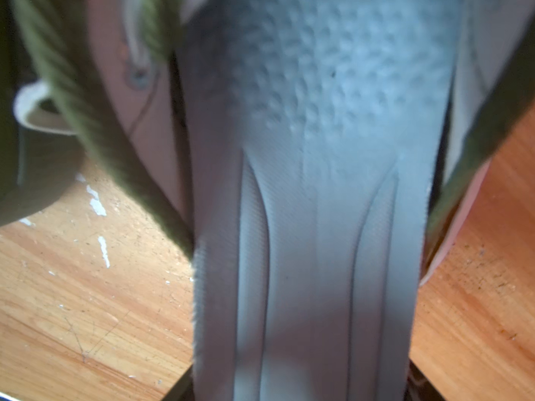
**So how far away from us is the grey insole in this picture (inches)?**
2.2 inches.

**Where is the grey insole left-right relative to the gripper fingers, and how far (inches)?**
Right by 0.1 inches.

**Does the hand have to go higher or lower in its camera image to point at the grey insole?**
Up.

